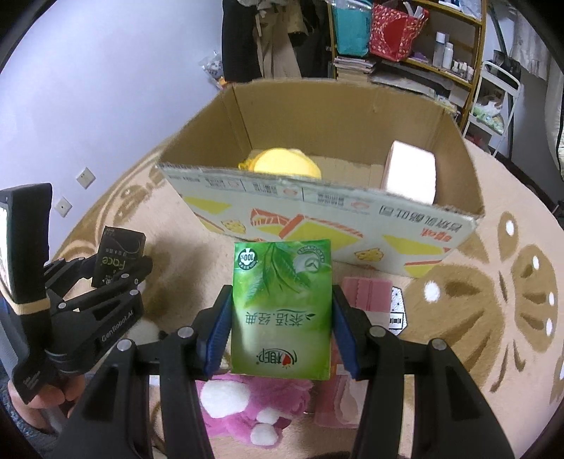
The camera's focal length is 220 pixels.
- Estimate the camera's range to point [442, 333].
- Close to 15.2 centimetres.
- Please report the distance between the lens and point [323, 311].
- Around 9.9 centimetres.
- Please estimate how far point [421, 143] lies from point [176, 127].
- About 123.6 centimetres.
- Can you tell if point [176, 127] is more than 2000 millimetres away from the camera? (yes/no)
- No.
